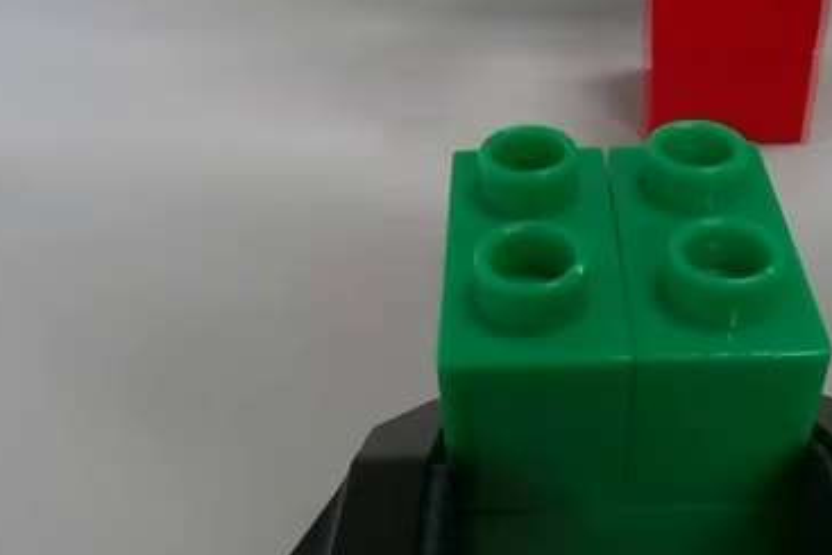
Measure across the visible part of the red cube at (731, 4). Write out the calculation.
Real span ≈ 3.3 cm
Opposite edges: (650, 3), (829, 6)
Span in pixels = √((829 − 650)² + (6 − 3)²) = 179 px
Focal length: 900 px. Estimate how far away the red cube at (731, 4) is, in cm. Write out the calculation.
Depth = focal length × real span / span in pixels = 900 × 3.3 / 179 = 16.6 cm
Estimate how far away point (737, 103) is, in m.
0.178
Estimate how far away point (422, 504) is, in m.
0.073
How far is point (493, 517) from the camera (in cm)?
8.5
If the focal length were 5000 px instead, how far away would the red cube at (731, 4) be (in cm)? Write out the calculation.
Depth = focal length × real span / span in pixels = 5000 × 3.3 / 179 = 92.2 cm
